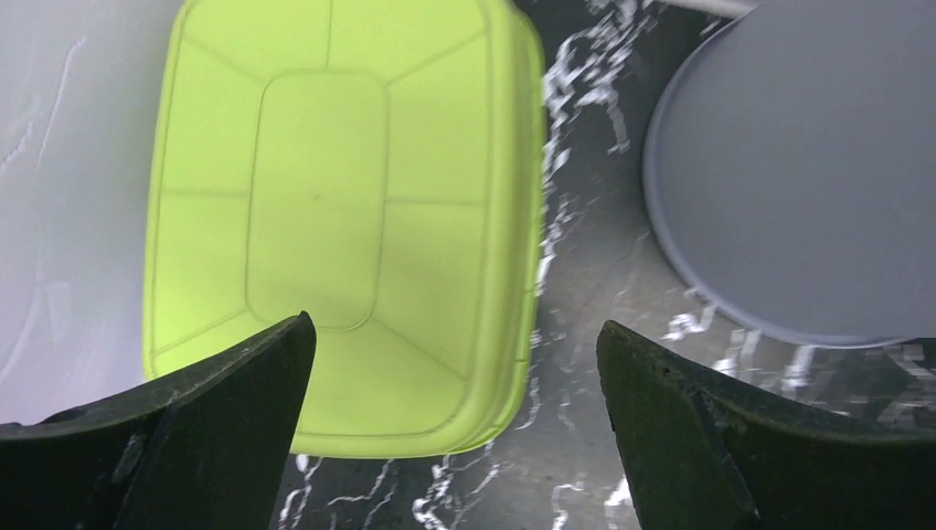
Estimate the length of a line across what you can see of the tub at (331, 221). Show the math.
Actual size ~ 27.0 cm
Edge pixels: (148, 221), (541, 232)
Apparent size = sqrt((541 - 148)**2 + (232 - 221)**2) = 393 px
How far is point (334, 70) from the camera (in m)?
0.302
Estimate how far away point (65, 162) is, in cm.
30.6
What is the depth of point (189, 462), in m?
0.082
